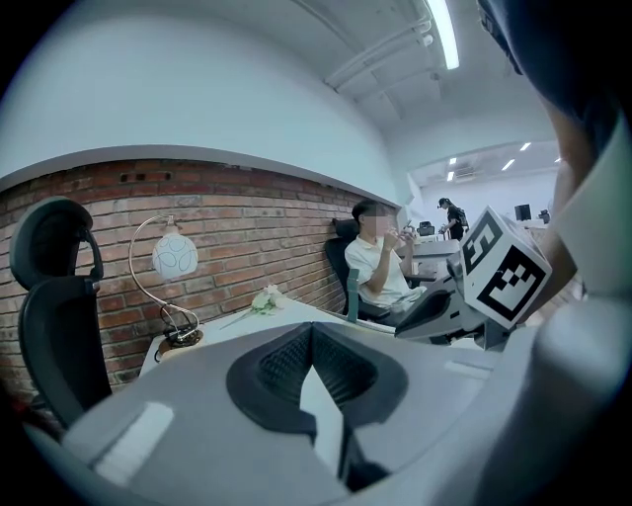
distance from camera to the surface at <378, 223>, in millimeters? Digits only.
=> 916
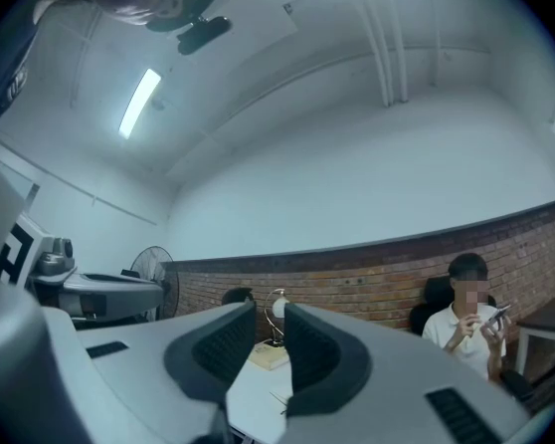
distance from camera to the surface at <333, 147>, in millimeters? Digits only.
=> 1289
